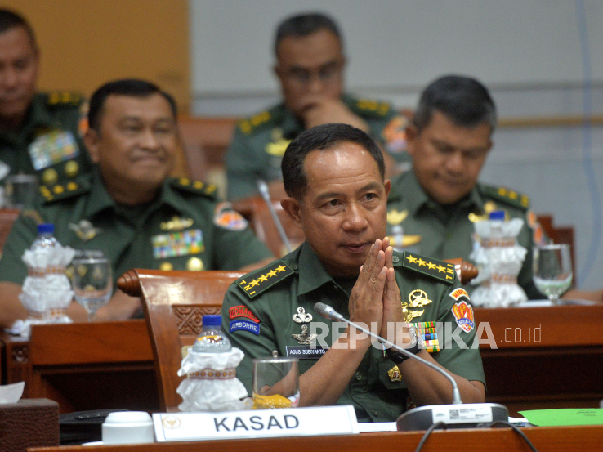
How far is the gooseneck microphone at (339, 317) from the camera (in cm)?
308.8
